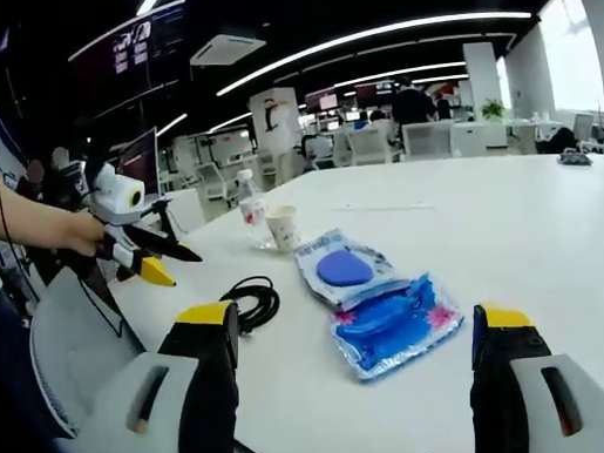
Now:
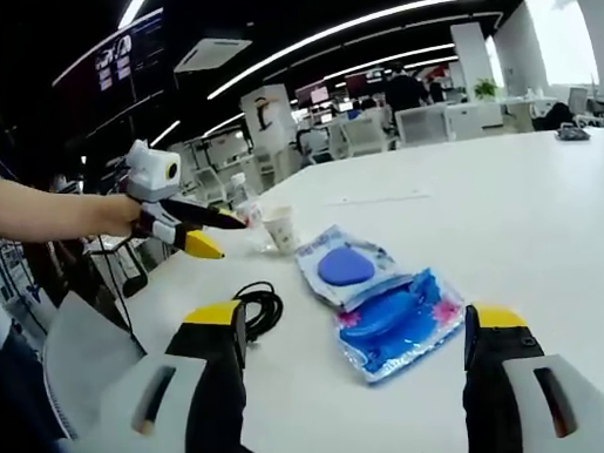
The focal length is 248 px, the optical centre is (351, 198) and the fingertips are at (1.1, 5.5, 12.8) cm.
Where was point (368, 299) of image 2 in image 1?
[364, 300]
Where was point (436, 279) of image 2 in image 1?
[433, 286]
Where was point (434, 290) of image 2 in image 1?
[430, 296]
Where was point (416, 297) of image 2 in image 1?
[413, 301]
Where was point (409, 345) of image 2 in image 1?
[403, 346]
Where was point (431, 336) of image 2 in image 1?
[425, 338]
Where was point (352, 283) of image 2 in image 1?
[350, 284]
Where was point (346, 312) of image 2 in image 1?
[343, 311]
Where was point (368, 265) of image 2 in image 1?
[367, 269]
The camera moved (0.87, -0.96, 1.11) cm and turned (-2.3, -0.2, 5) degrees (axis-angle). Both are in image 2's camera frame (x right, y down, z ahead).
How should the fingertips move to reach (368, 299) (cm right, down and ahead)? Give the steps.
Same point in image 1: (364, 300)
Lens distortion: small
Corrected for the turn = (364, 300) rotated by (2.3, 0.2, -5) degrees = (373, 287)
Shift in y = 287 - 299 = -12 px
Pixels from centre = 287 - 198 = 89 px
Depth = (focal length × move down - pixels from centre × move ahead) / shift = (248 × (-0.96) - 89 × 1.11) / (-12) = (-238.08 - 98.79) / (-12) = -336.87 / (-12) = 28.1 cm
Right of the camera ≈ 2.0 cm
Down from the camera ≈ 12.2 cm
From the fingertips = (right, down, depth) - fingertips = (2.0, 12.2, 28.1) - (1.1, 5.5, 12.8) = (0.9, 6.7, 15.3) cm
Would closing now pinch that exact spot? no
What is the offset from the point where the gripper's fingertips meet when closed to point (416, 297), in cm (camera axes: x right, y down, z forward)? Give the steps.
Same point in image 1: (413, 301)
Lens distortion: small
Corrected for the turn = (413, 301) rotated by (2.3, 0.2, -5) degrees = (421, 284)
Shift in y = 284 - 297 = -13 px
Pixels from centre = 284 - 198 = 86 px
Depth = (focal length × move down - pixels from centre × move ahead) / shift = (248 × (-0.96) - 86 × 1.11) / (-13) = (-238.08 - 95.46) / (-13) = -333.54 / (-13) = 25.7 cm
Right of the camera ≈ 7.3 cm
Down from the camera ≈ 11.1 cm
From the fingertips = (right, down, depth) - fingertips = (7.3, 11.1, 25.7) - (1.1, 5.5, 12.8) = (6.2, 5.6, 12.9) cm
Would closing now pinch that exact spot? no
